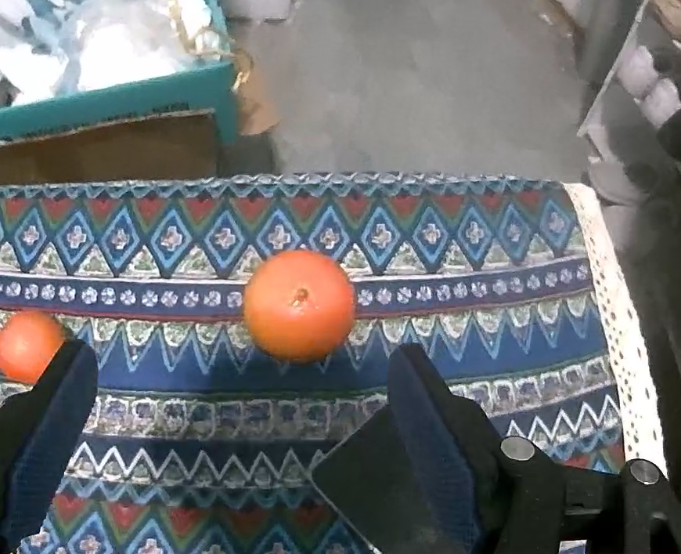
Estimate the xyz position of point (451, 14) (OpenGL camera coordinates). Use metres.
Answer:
(0.348, 0.724, -1.210)

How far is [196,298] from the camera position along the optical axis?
30.9 centimetres

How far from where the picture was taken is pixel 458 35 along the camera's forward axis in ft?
3.793

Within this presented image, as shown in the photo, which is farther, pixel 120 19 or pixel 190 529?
pixel 120 19

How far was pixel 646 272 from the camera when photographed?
33.06 inches

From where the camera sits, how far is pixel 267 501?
0.866 feet

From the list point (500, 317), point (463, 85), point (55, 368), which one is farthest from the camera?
point (463, 85)

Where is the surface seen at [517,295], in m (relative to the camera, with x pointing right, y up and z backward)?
(0.132, -0.015, -0.342)

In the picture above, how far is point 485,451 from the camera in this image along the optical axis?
0.082 m

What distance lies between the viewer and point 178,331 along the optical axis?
11.82 inches

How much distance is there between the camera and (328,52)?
103.1cm

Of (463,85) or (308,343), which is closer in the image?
(308,343)

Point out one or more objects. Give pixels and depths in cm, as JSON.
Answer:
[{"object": "patterned tablecloth", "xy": [231, 543], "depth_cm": 24.8}, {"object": "smaller orange", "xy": [29, 343], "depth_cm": 23.8}, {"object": "large orange", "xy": [299, 304], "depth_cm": 26.7}]

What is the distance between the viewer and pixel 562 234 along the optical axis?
0.348 m

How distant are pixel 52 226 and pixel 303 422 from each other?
22.1 cm

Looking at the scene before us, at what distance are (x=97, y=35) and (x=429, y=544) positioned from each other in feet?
1.782

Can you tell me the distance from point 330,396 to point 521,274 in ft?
0.546

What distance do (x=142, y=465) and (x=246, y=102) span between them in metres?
0.479
